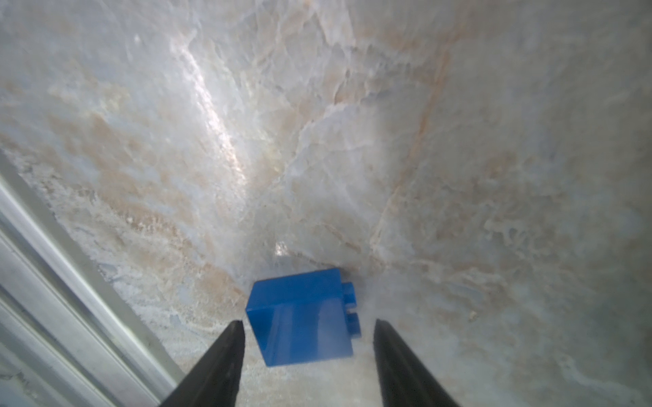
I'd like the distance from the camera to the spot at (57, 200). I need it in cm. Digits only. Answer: 9.0
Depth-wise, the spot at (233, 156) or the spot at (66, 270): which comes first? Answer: spot at (233, 156)
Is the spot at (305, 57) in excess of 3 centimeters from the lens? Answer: Yep.
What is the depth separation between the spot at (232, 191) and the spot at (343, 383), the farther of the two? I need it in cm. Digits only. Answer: 4.0
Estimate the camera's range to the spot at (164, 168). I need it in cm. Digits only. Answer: 8.4
